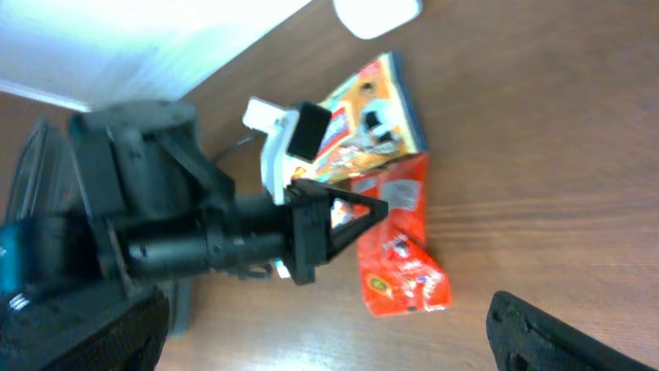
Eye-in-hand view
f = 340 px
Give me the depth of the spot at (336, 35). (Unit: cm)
51
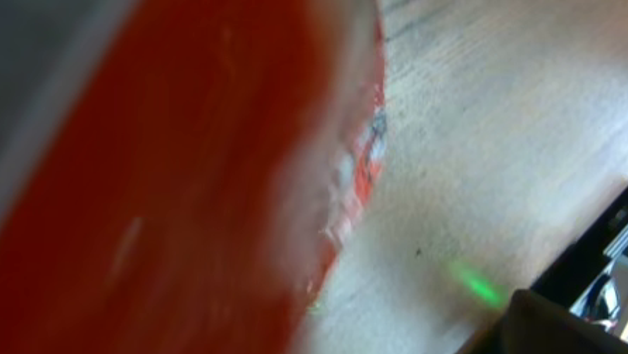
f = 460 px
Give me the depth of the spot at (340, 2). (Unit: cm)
12
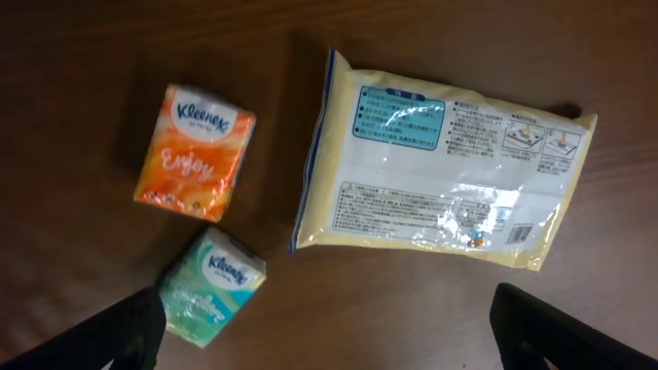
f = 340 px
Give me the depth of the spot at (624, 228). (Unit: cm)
32
